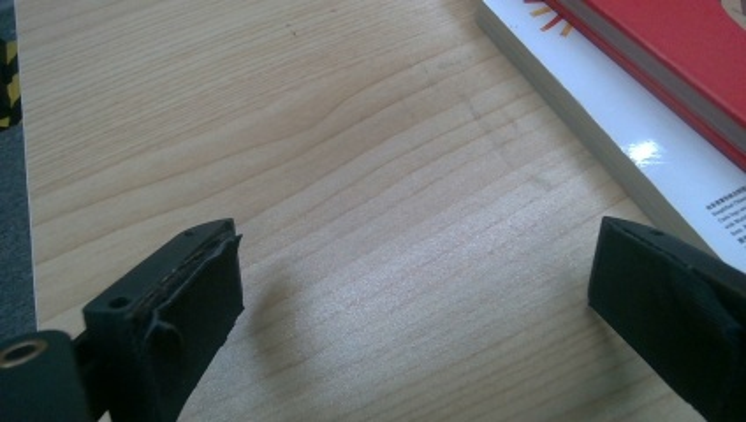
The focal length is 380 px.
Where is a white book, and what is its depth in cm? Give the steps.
Position in the image: (685, 183)
Endpoints: (597, 155), (650, 93)
Span in the image = √((650 - 597)² + (155 - 93)²) = 82 px
Actual span ≈ 2.3 cm
Depth = focal length · actual span / span in the image = 380 · 2.3 / 82 = 10.7 cm
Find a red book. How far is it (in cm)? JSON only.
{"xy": [674, 39], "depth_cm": 10.5}
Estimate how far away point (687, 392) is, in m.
0.066
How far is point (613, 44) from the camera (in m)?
0.114
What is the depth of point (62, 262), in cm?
12.0
